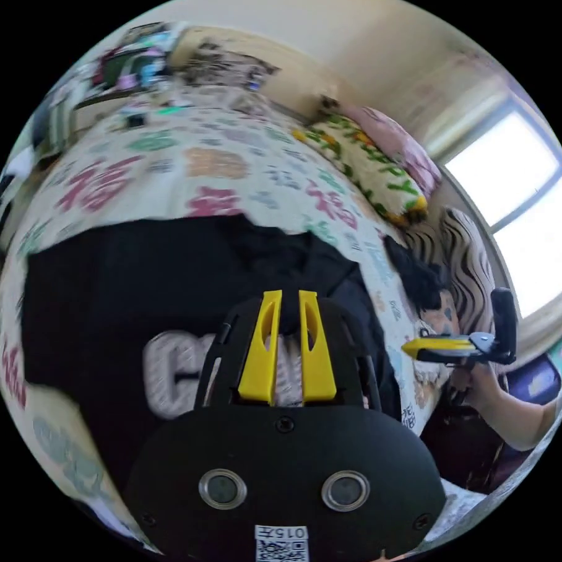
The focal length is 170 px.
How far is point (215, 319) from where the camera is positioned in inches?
9.19

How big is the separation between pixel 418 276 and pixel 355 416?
2.650 ft

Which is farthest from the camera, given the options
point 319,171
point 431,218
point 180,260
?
point 431,218

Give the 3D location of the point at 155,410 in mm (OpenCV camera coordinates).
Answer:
(-160, 157, 146)

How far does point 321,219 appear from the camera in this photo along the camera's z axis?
497mm

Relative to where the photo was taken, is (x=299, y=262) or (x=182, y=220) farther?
(x=299, y=262)

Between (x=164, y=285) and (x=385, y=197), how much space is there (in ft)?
3.530

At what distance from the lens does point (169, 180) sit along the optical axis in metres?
0.311

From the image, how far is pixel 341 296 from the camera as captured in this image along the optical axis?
1.196ft

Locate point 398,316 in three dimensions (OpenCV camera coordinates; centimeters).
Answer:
(39.6, 11.8, 50.1)

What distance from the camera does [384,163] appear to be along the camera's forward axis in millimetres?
810

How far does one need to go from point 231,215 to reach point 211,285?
17.2cm

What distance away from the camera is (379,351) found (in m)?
0.357

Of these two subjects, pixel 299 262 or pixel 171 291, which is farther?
pixel 299 262

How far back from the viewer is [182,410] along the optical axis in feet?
0.528

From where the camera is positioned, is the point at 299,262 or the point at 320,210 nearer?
the point at 299,262

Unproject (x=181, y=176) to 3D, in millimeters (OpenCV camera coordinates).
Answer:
(-234, -244, 330)

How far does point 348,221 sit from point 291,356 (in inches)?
20.59

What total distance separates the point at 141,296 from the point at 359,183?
114.1cm

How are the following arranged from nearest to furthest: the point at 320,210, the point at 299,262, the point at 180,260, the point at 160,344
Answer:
1. the point at 160,344
2. the point at 180,260
3. the point at 299,262
4. the point at 320,210

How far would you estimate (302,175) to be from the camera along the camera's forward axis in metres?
0.597

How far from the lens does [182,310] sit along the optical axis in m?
0.218

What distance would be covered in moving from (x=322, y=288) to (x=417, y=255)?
94.8 centimetres
